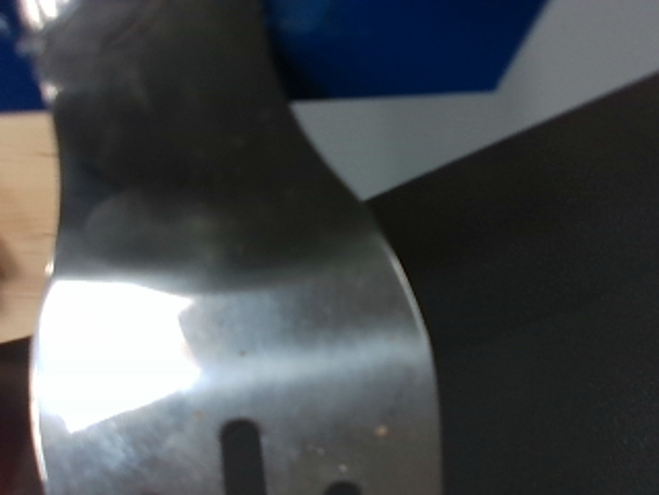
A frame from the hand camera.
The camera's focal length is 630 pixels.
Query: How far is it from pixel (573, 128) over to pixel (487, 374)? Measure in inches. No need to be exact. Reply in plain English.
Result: The straight-line distance between pixel (573, 128) and pixel (487, 374) is 6 inches.
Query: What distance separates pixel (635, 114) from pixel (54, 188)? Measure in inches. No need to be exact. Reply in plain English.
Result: The distance of pixel (635, 114) from pixel (54, 188) is about 8 inches.
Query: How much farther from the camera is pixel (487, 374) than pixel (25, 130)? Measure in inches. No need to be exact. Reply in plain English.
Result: From the camera, pixel (487, 374) is more distant than pixel (25, 130) by 6 inches.
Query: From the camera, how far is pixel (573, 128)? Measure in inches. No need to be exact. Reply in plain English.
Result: The distance between the lens and pixel (573, 128) is 9 inches.
